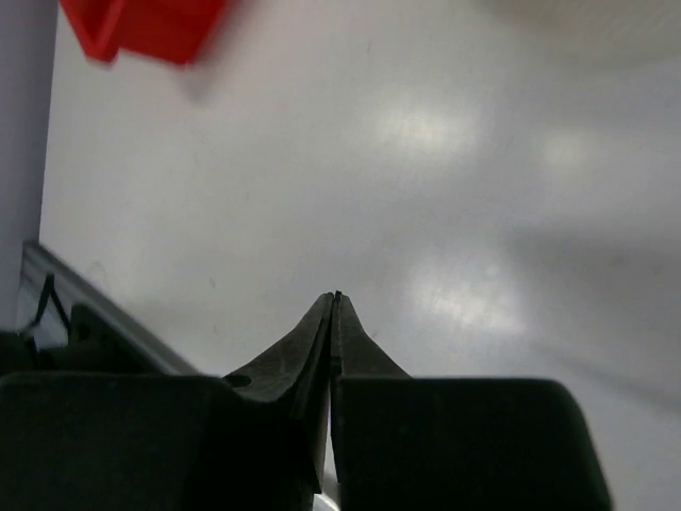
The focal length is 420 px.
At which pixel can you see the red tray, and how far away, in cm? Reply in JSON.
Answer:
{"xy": [149, 27], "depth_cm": 30.9}

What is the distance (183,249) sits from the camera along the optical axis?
1.258ft

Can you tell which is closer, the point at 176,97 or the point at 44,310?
the point at 176,97

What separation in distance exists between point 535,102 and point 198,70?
287 mm

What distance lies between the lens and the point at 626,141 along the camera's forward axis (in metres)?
0.185

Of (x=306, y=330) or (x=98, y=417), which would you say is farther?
(x=306, y=330)

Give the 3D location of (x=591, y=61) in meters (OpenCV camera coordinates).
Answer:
(0.112, -0.089, 0.192)

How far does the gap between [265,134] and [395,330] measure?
0.176 meters

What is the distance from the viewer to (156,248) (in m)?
0.410

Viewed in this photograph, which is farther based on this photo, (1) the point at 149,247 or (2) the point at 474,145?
(1) the point at 149,247

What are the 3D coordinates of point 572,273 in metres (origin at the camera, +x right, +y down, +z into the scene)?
(0.107, 0.009, 0.199)

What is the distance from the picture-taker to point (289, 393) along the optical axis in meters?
0.067

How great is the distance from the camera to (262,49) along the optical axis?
317 millimetres

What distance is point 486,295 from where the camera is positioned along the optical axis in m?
0.224

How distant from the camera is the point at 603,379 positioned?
7.60 inches

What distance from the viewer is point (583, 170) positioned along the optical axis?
19.5cm

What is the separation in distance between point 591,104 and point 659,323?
10.3cm

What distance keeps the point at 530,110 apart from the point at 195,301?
307 mm
